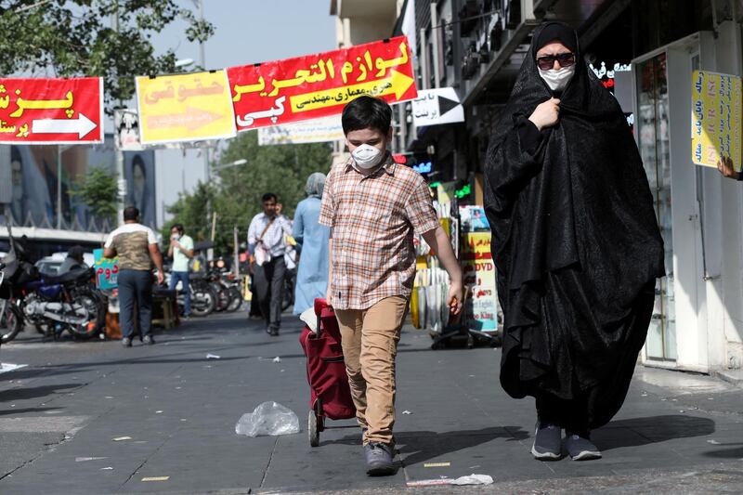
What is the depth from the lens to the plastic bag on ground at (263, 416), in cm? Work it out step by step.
Edges: (235, 425), (299, 423)
Real size parallel to the image plane: about 38.4 cm
Size in pixels = sqrt((299 - 235)^2 + (425 - 423)^2) = 64 px
Focal length: about 1170 px
Depth = focal length * real size / size in pixels = 1170 * 38.4 / 64 = 702.0 cm
